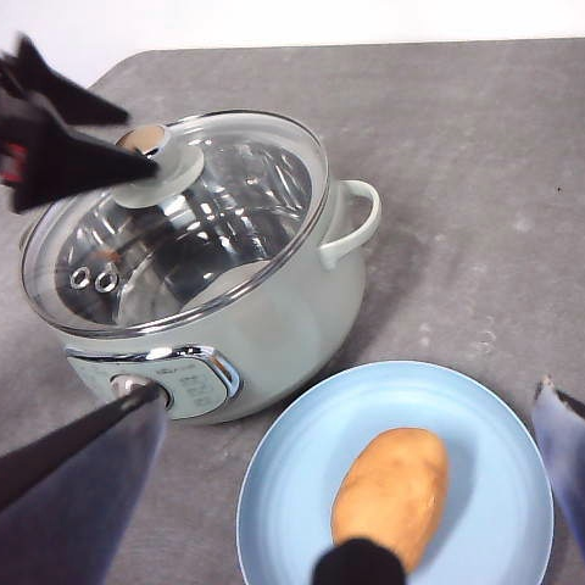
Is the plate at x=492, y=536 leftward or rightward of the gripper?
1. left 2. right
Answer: 2
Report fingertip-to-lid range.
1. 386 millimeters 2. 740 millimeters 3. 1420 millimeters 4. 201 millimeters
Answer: 1
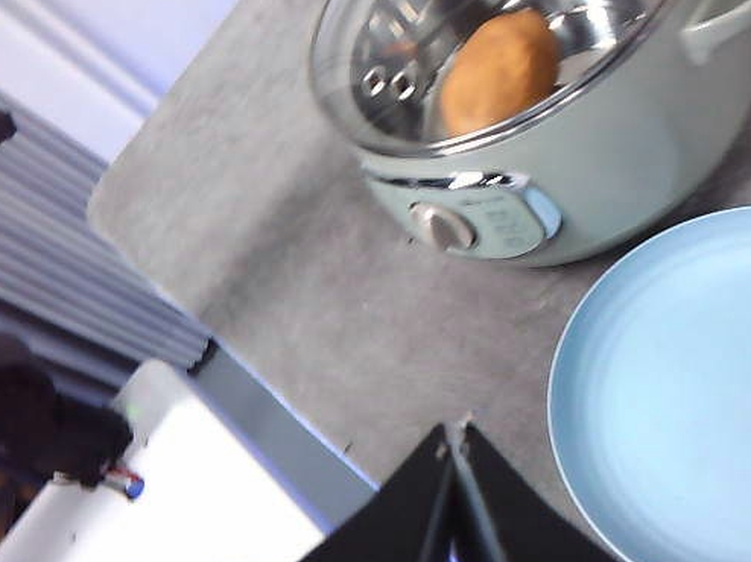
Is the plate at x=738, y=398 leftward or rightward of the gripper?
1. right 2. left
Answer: 1
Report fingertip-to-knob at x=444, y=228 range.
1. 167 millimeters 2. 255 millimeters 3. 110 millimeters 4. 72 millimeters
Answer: 2
